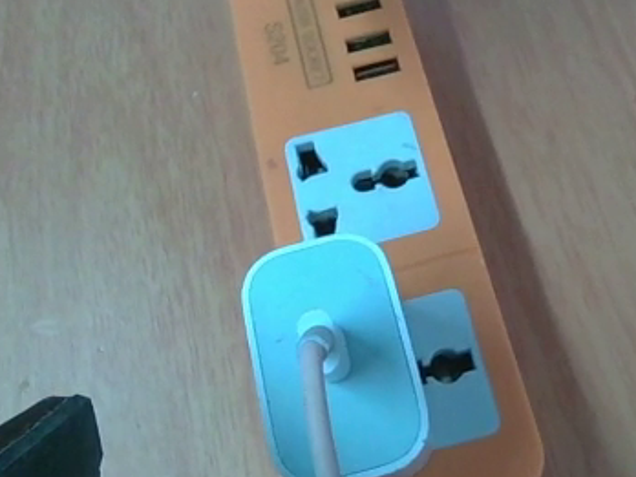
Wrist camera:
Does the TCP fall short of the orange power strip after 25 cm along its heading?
no
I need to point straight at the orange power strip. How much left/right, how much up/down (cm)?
1.5 cm left and 1.7 cm up should do it.
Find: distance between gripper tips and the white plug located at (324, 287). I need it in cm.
It measures 3.8 cm.
